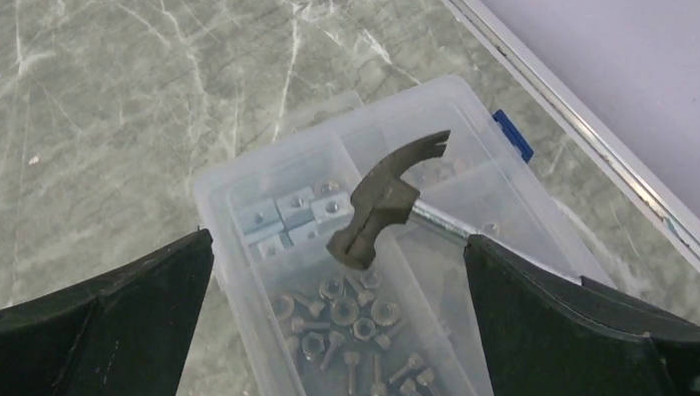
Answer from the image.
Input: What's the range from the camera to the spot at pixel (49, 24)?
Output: I'd say 28.2cm.
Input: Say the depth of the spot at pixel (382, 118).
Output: It's 19.4cm away.
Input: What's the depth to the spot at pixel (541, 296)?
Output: Its depth is about 8.9cm.
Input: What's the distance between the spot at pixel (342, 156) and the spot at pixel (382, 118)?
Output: 2.6cm or so.
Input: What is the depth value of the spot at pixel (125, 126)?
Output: It's roughly 24.8cm from the lens.
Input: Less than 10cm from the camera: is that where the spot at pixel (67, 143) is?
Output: no
